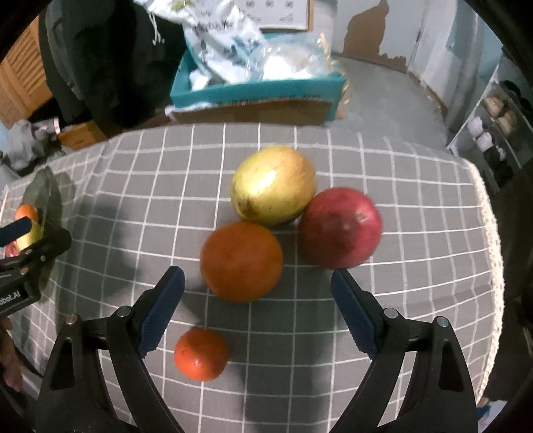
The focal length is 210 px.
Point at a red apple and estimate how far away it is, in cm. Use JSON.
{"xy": [340, 228], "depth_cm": 13.8}
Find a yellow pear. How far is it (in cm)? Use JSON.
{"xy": [273, 185], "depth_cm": 14.7}
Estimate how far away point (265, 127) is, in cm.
22.2
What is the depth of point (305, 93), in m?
0.345
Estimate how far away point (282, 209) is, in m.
0.156
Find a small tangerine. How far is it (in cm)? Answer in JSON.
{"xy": [201, 354], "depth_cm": 12.4}
